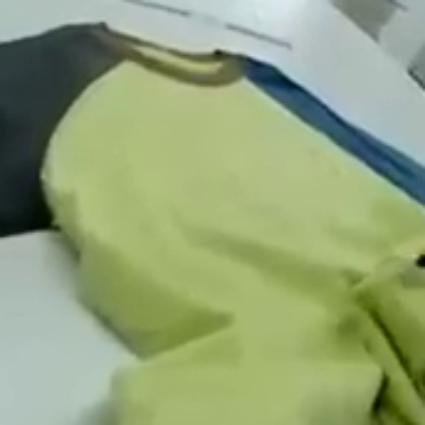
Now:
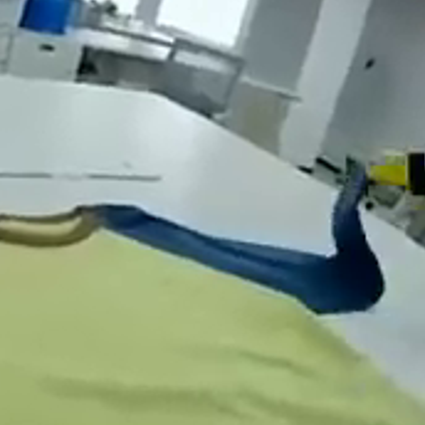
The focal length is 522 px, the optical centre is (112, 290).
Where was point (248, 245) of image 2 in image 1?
[378, 142]
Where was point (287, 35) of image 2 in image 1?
out of view
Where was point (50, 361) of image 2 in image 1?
[205, 215]
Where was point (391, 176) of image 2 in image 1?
moved
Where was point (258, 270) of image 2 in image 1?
[388, 170]
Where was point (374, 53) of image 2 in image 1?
out of view
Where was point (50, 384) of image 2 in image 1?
[206, 240]
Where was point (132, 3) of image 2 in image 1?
out of view
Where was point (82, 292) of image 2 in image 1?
[233, 145]
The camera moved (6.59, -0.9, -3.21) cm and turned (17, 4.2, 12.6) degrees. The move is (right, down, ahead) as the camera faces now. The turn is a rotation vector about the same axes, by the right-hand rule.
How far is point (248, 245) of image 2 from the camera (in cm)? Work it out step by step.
Match in image 1: (378, 142)
Lens distortion: too large to triangulate
Depth: about 55.8 cm
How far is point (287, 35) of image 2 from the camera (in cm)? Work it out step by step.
Match in image 1: out of view, so can't triangulate
Depth: about 405.6 cm
